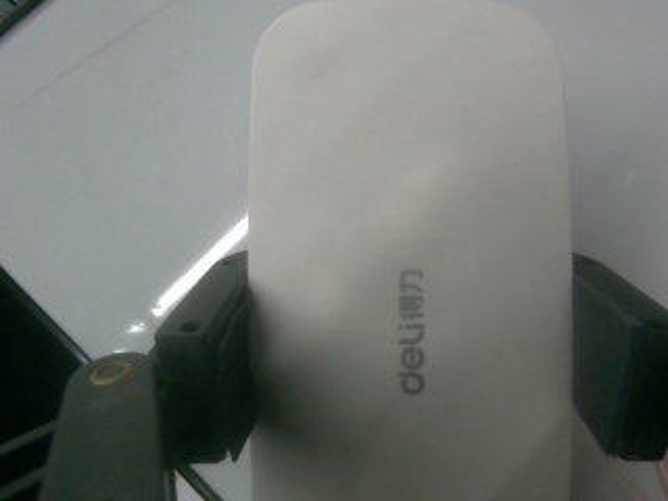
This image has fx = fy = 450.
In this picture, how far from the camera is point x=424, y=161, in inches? 3.3 inches
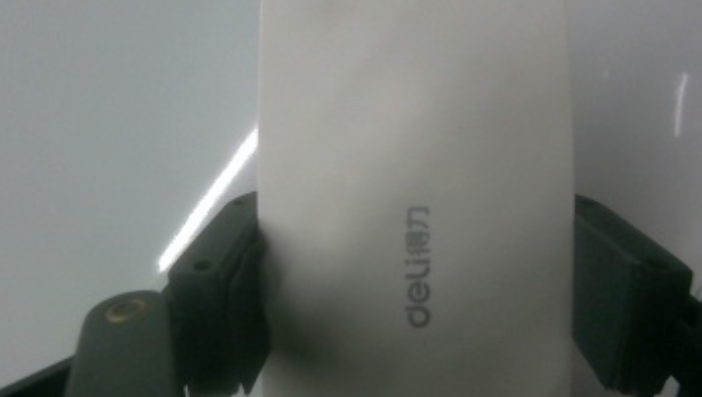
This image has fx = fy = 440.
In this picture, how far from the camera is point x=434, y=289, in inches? 3.3 inches
